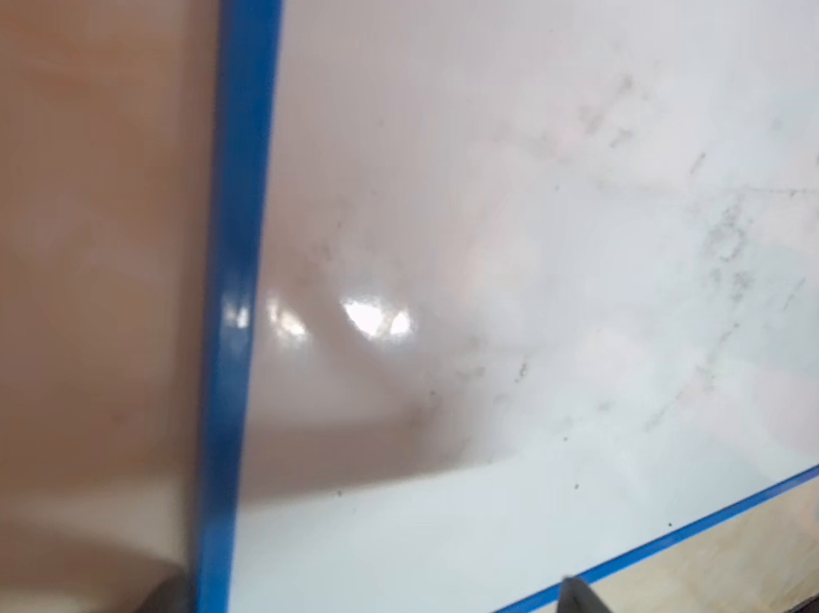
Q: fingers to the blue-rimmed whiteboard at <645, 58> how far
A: Roughly 3.7 inches.
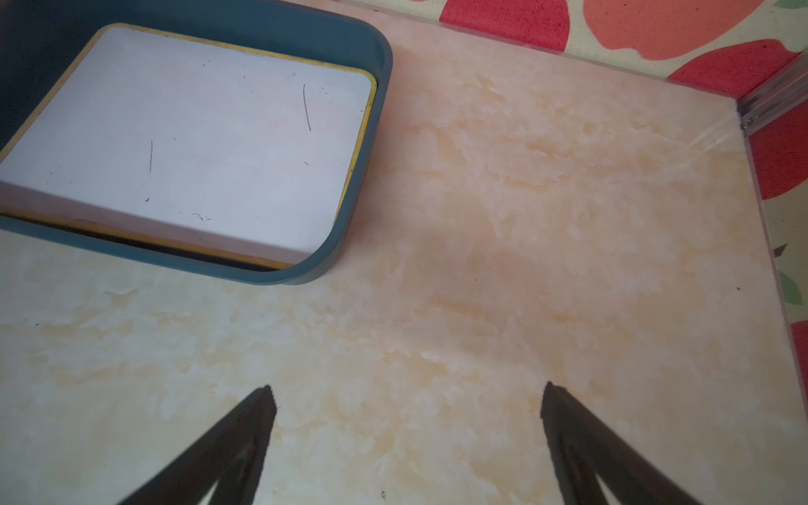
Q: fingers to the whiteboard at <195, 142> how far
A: Roughly 11.6 inches.
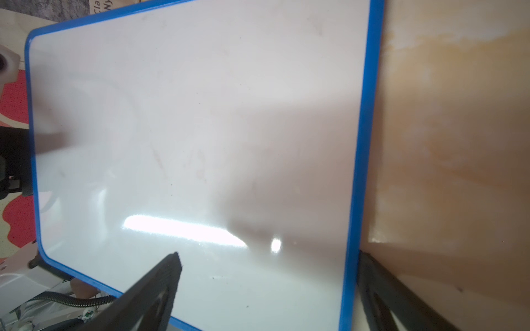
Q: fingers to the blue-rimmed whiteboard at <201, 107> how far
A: Roughly 3.7 inches.
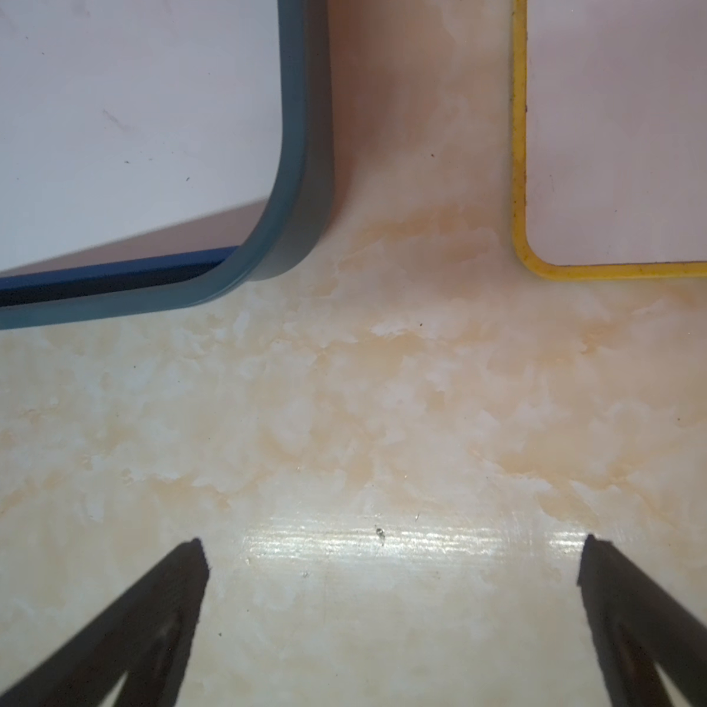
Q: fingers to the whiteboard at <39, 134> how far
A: Roughly 10.6 inches.
